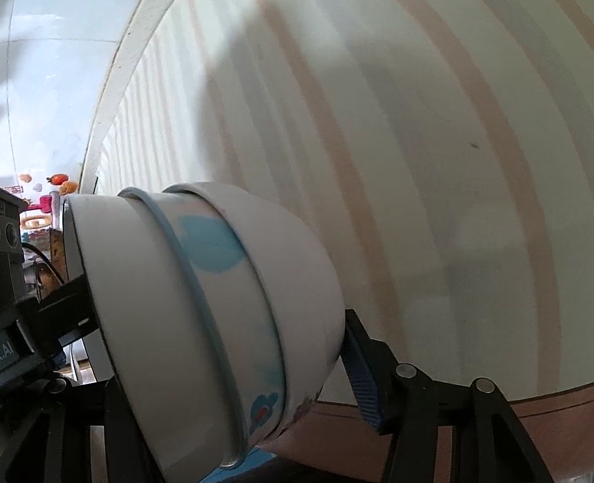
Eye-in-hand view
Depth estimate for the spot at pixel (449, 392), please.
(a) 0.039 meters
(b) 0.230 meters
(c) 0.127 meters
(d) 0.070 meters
(d) 0.070 meters
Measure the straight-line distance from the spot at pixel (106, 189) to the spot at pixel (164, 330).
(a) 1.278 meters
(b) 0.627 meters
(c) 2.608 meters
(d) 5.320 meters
(b) 0.627 meters
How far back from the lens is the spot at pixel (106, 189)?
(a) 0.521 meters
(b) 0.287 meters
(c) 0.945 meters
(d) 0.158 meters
(a) 0.521 meters
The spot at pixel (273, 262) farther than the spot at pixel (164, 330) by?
0.024 meters
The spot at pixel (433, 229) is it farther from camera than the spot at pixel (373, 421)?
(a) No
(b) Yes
(b) Yes
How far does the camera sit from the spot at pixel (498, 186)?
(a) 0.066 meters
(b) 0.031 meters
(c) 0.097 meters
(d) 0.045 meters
(c) 0.097 meters
